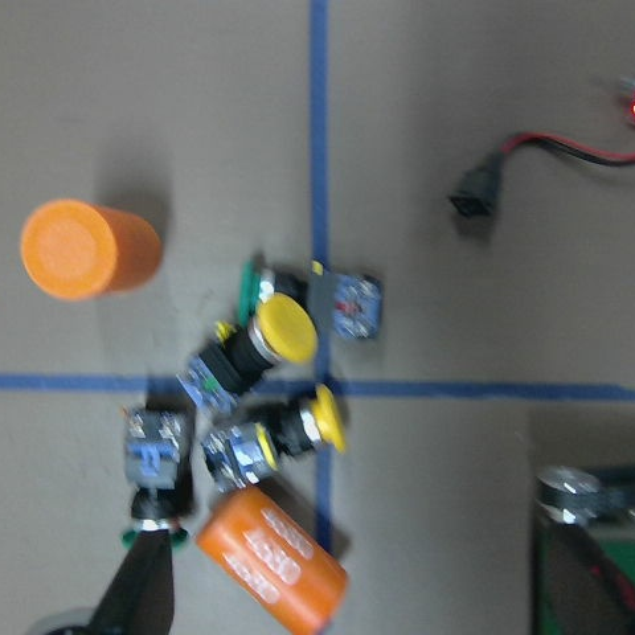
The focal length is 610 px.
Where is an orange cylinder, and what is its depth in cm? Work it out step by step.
Location: (248, 536)
Edge pixels: (249, 591), (304, 532)
Size in pixels = sqrt((304 - 249)^2 + (591 - 532)^2) = 81 px
True size: about 4.3 cm
Depth = focal length * true size / size in pixels = 610 * 4.3 / 81 = 32.4 cm
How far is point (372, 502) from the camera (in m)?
0.37
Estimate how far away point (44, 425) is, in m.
0.38
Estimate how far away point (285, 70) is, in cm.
35.0
